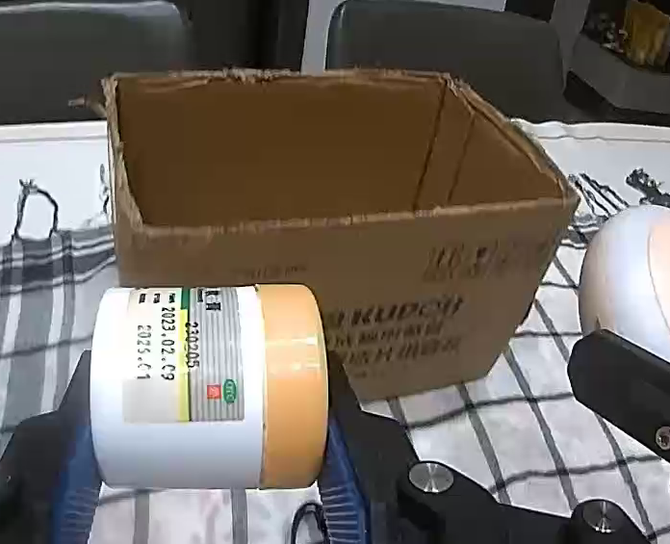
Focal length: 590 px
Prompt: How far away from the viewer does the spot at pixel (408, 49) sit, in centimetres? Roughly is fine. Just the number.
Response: 69

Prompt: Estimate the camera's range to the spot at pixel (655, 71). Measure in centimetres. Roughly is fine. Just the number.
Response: 236

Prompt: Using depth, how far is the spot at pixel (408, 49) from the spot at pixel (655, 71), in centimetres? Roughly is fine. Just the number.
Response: 229

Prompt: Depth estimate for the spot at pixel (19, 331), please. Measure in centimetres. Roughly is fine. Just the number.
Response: 34

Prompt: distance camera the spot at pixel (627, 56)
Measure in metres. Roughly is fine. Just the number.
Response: 2.40

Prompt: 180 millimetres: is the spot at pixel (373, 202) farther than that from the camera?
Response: yes

